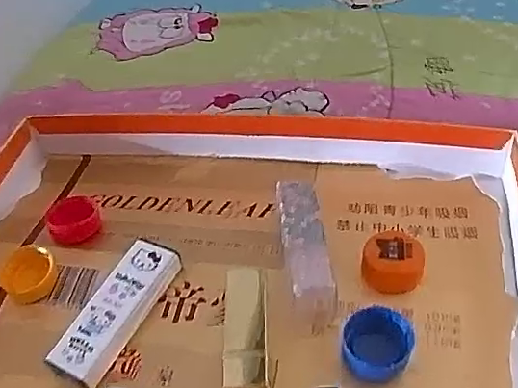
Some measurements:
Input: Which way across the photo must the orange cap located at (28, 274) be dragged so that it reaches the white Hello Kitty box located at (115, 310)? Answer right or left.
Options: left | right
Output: right
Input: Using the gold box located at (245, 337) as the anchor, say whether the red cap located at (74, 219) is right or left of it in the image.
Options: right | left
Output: left
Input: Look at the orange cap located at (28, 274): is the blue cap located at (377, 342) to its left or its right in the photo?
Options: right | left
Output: right
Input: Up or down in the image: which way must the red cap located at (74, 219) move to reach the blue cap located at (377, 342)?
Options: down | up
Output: down
